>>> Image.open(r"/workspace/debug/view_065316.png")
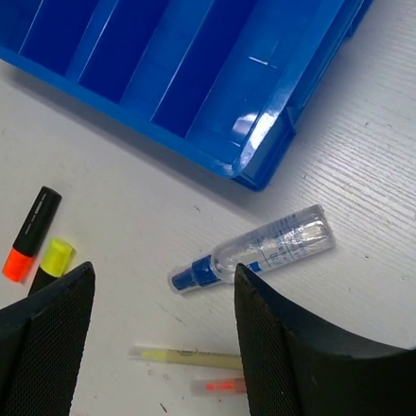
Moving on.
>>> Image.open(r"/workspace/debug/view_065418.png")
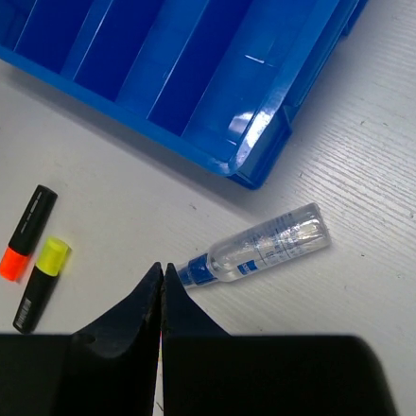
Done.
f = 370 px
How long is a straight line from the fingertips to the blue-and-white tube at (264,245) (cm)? 13.6
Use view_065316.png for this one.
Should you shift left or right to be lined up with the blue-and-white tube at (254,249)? right
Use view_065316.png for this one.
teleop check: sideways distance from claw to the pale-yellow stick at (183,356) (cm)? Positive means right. 1.0
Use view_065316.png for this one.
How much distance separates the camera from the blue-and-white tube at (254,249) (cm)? 27.1
